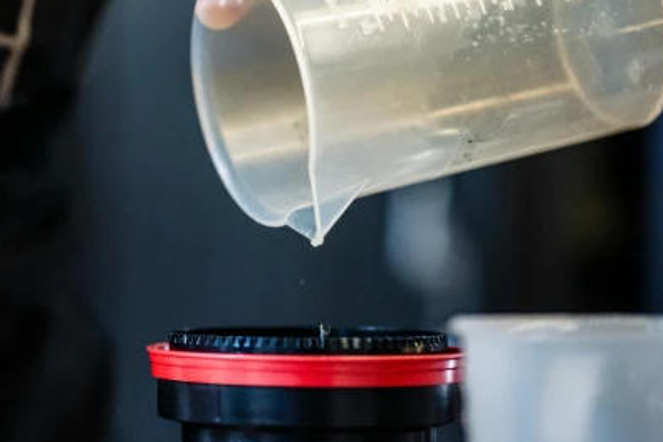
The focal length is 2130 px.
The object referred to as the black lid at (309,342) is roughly 10 cm long.
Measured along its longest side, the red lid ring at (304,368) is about 11 cm.
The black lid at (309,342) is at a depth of 75 cm.
